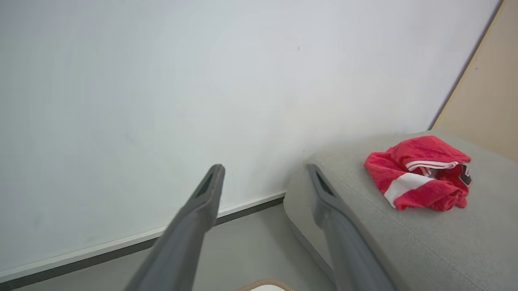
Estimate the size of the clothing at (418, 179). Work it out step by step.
Actual size ≈ 15.4 cm
Edges: (418, 137), (418, 207)
Apparent size = 207 − 137 = 70 px
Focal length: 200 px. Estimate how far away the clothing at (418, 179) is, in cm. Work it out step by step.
Depth = focal length × actual size ÷ apparent size = 200 × 15.4 ÷ 70 = 44.0 cm
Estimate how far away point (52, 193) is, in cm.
38.6
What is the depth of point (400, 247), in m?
0.388
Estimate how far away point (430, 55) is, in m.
0.889
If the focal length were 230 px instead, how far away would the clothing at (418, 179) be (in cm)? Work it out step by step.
Depth = focal length × actual size ÷ apparent size = 230 × 15.4 ÷ 70 = 50.6 cm
